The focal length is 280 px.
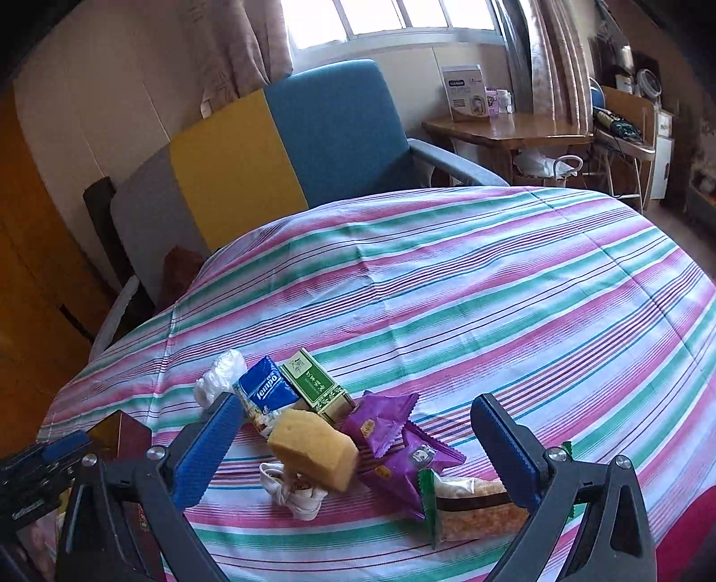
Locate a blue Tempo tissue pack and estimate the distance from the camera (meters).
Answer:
(266, 389), 0.245 meters

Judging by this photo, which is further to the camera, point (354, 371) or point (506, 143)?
point (506, 143)

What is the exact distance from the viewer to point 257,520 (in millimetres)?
178

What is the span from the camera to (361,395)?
0.806ft

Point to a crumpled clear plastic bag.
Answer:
(219,375)

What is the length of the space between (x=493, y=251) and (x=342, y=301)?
206mm

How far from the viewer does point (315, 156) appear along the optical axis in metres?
0.737

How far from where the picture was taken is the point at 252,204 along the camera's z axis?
2.583ft

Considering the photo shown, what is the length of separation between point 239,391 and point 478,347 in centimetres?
23.8

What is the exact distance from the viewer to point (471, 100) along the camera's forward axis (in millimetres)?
720

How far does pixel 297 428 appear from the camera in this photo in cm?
16.8

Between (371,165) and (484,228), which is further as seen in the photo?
(371,165)

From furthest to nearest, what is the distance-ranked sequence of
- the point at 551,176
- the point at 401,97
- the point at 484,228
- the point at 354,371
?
1. the point at 401,97
2. the point at 551,176
3. the point at 484,228
4. the point at 354,371

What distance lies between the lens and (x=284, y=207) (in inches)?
31.87

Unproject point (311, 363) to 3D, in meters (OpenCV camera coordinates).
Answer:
(-0.041, 0.046, 0.249)

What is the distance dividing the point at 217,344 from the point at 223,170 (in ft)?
2.156

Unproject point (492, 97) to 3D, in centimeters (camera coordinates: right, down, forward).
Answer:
(55.3, -87.5, 75.5)

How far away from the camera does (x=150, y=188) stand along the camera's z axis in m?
0.699

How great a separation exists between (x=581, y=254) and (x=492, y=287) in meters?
0.159
